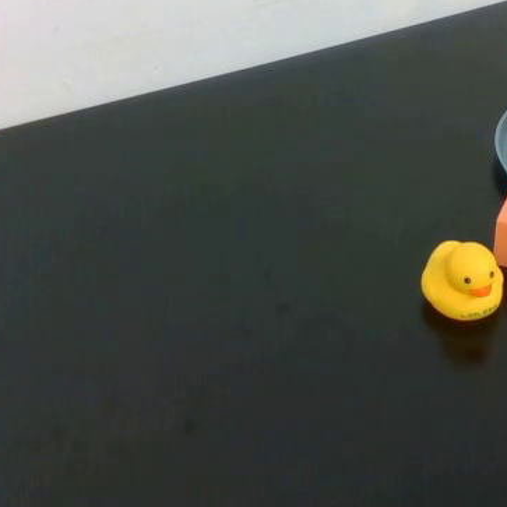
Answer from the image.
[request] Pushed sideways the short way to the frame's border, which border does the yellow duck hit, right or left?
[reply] right
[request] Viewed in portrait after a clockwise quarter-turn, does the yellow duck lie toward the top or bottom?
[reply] bottom
